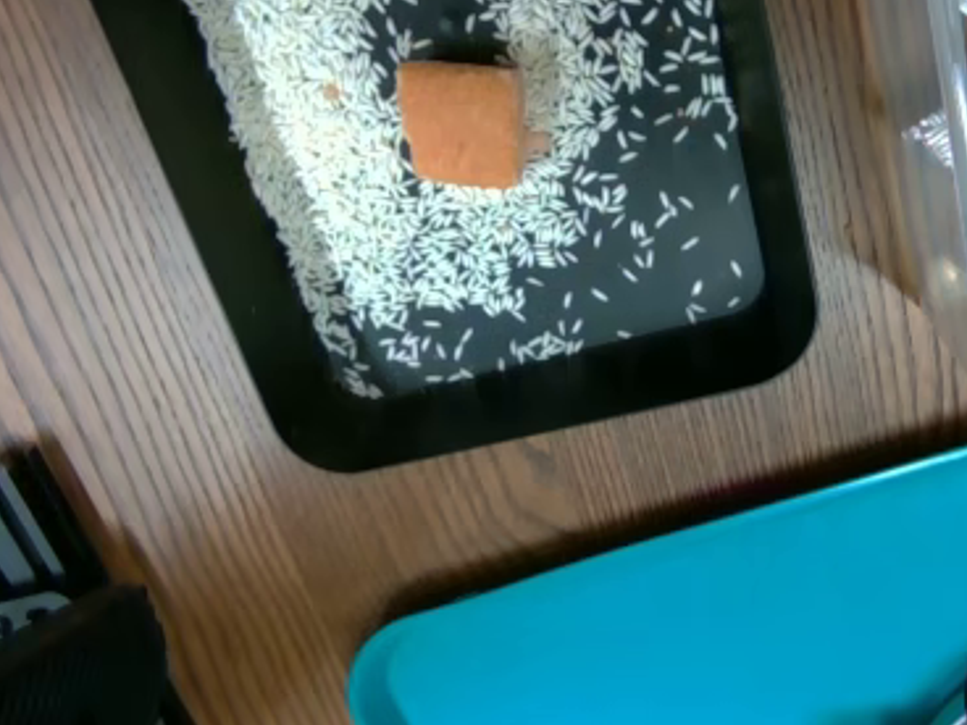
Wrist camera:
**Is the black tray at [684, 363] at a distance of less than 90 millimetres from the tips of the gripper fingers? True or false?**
false

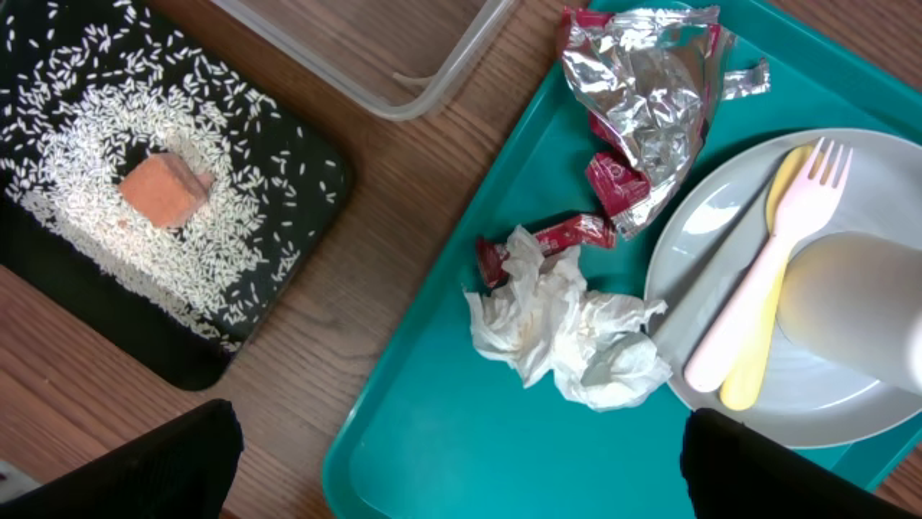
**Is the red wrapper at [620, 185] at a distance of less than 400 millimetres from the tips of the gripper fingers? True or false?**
true

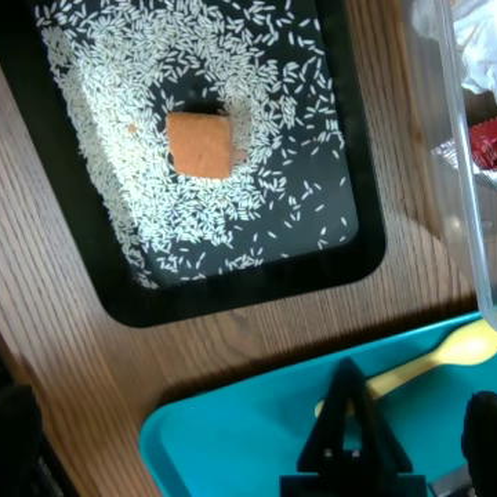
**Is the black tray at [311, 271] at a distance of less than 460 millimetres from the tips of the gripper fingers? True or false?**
true

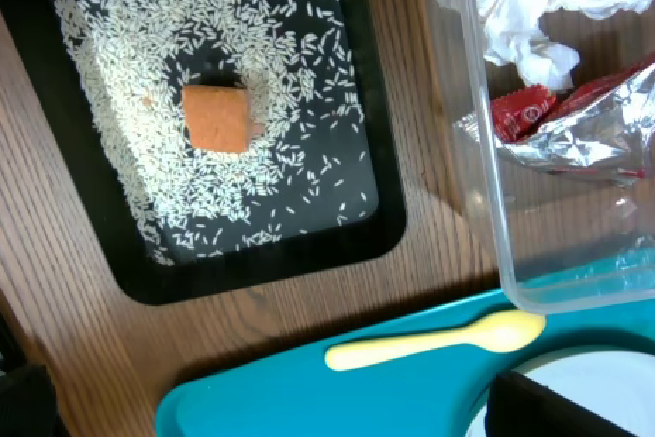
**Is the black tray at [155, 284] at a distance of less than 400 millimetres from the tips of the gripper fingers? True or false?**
true

